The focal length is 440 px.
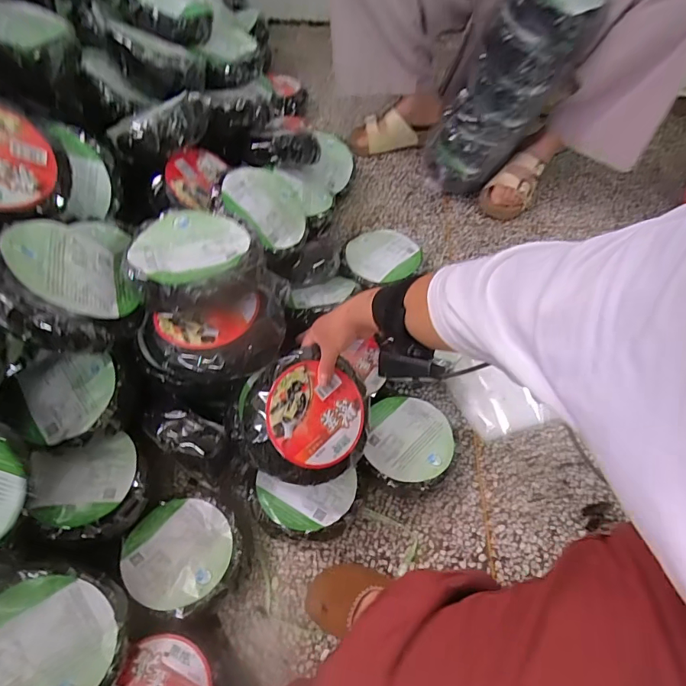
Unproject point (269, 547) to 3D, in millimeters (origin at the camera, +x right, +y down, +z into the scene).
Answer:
(-117, 326, 659)

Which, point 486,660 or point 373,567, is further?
point 373,567

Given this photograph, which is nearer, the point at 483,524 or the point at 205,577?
the point at 205,577

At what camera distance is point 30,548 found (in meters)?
0.54

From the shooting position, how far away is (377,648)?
230 mm

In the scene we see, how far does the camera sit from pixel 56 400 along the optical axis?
58.5 cm

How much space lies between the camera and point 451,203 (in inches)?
45.44

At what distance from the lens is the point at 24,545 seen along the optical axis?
0.54 metres

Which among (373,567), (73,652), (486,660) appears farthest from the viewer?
(373,567)

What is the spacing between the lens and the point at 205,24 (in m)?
0.98

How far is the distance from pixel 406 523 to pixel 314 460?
232mm

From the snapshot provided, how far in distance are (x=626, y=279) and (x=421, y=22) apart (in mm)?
1107

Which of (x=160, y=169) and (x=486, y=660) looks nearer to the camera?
(x=486, y=660)

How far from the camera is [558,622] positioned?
231mm

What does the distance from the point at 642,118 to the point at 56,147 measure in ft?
3.29

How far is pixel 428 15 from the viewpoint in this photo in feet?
3.67

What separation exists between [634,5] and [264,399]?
893mm

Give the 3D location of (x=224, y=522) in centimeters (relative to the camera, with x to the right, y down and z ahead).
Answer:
(-17.6, 26.8, 62.0)

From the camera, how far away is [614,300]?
9.66 inches

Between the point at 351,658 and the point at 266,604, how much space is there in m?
0.45

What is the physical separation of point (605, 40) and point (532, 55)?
12.0cm

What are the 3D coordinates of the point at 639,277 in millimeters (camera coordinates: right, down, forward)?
(152, -31, 234)

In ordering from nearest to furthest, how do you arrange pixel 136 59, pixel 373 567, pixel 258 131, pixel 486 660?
pixel 486 660, pixel 373 567, pixel 136 59, pixel 258 131
